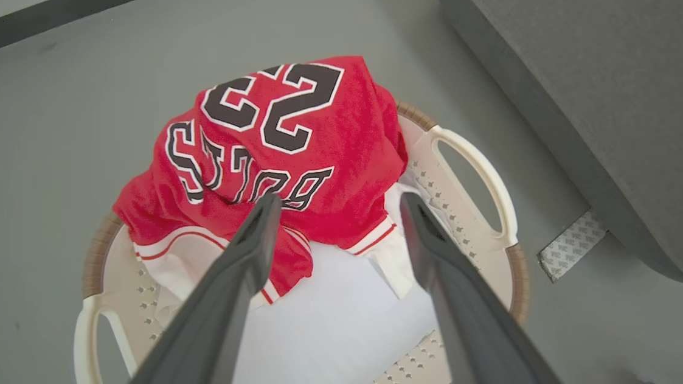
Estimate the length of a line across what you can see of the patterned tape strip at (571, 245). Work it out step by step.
Real size ≈ 4.3 cm
Edges: (561, 233), (581, 257)
Apparent size = sqrt((581 - 561)^2 + (257 - 233)^2) = 31 px
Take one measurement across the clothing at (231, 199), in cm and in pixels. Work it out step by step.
Real size ≈ 23.4 cm
Edges: (135, 250), (396, 113)
Apparent size = sqrt((396 - 135)^2 + (250 - 113)^2) = 295 px
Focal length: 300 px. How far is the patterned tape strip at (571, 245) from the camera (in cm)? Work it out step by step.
Depth = focal length * real size / apparent size = 300 * 4.3 / 31 = 41.6 cm
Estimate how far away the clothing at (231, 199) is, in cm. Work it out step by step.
Depth = focal length * real size / apparent size = 300 * 23.4 / 295 = 23.8 cm
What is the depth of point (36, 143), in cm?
36.8
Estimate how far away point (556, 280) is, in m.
0.390
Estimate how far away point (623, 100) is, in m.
0.275
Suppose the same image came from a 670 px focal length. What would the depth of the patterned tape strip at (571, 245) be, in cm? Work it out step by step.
Depth = focal length * real size / apparent size = 670 * 4.3 / 31 = 92.9 cm
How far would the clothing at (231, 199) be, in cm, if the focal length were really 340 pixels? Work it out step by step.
Depth = focal length * real size / apparent size = 340 * 23.4 / 295 = 27.0 cm
